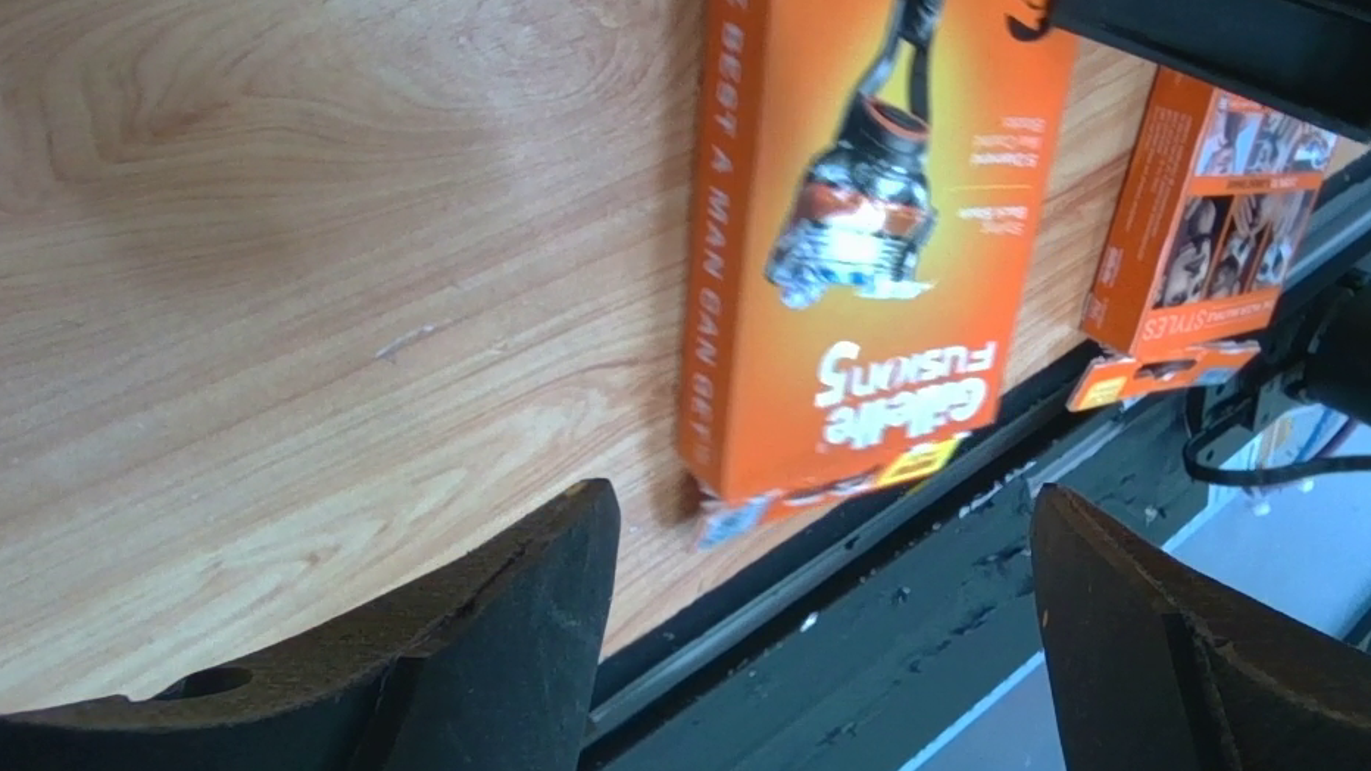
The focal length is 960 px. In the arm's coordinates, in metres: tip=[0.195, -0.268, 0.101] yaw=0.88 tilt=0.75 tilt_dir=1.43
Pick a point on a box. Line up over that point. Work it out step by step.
Box: pixel (890, 62)
Spot straight below the gripper: (568, 307)
Error right in the image ≈ 0.073 m
Error up in the image ≈ 0.048 m
Image right, in the arm's axes = (cos(yaw), sin(yaw)) = (cos(0.88), sin(0.88)) = (0.637, 0.771)
Image up, in the arm's axes = (-sin(yaw), cos(yaw)) = (-0.771, 0.637)
Move = error right × image right + error up × image up = 0.073 × (0.637, 0.771) + 0.048 × (-0.771, 0.637) = (0.009, 0.087) m
Target = tip + move = (0.195, -0.268) + (0.009, 0.087) = (0.204, -0.181) m
Length of the move = √(0.009² + 0.087²) = 0.087 m
Lined up to begin with (within 0.02 m)? 0.087 ≥ 0.02, so no
